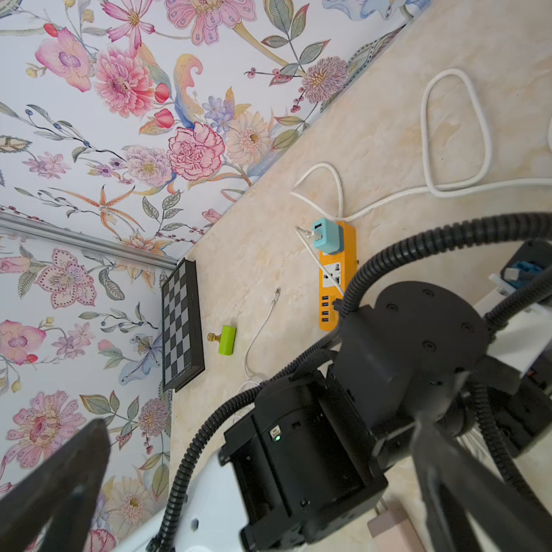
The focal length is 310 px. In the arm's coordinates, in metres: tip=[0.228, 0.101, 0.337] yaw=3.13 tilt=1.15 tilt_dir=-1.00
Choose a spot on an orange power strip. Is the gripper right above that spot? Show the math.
Orange power strip: pixel (339, 263)
Spot straight below the gripper: (539, 419)
Gap right in the image ≈ -0.174 m
Gap up in the image ≈ 0.194 m
Image right, in the arm's axes = (cos(yaw), sin(yaw)) = (cos(3.13), sin(3.13)) = (-1.000, 0.012)
Image up, in the arm's axes = (-sin(yaw), cos(yaw)) = (-0.012, -1.000)
Move = gap right × image right + gap up × image up = -0.174 × (-1.000, 0.012) + 0.194 × (-0.012, -1.000) = (0.172, -0.196) m
Goal = tip + move = (0.228, 0.101) + (0.172, -0.196) = (0.400, -0.095) m
Length of the move = √(0.172² + (-0.196)²) = 0.261 m
Lined up (within 0.02 m)? 0.261 ≥ 0.02, so no
